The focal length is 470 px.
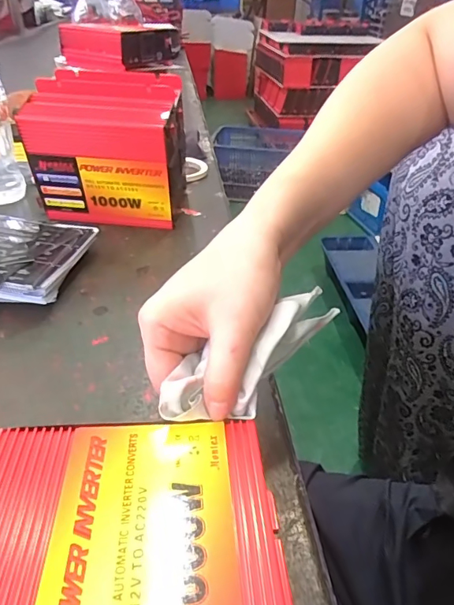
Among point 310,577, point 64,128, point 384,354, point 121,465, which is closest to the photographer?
point 121,465

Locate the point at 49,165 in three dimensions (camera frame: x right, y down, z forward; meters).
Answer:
(-0.206, -0.159, 0.536)

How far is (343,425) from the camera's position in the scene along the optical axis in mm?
1252

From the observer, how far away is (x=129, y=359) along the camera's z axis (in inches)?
15.51

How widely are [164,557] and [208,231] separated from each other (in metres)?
0.441

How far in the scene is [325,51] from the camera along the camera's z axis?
8.406ft

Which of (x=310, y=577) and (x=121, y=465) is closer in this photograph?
(x=121, y=465)

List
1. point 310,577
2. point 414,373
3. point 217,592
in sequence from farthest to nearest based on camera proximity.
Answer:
point 414,373, point 310,577, point 217,592

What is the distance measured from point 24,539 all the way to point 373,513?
348 mm

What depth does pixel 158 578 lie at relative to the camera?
19.0cm

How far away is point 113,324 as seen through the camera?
0.429 meters

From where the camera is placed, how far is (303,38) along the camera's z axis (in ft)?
8.390

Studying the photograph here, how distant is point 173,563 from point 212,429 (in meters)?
0.073

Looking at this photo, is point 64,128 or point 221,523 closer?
point 221,523

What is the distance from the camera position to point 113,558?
0.196 m

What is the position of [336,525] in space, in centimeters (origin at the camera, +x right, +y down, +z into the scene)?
(10.3, 21.2, 44.1)

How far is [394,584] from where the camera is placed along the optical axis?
390 mm

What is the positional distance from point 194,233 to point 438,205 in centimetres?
28.9

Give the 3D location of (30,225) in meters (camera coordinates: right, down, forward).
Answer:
(-0.229, -0.089, 0.537)

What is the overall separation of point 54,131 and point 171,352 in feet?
1.173

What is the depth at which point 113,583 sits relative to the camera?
188 mm

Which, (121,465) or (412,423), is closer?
(121,465)

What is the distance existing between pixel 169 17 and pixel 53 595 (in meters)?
2.371
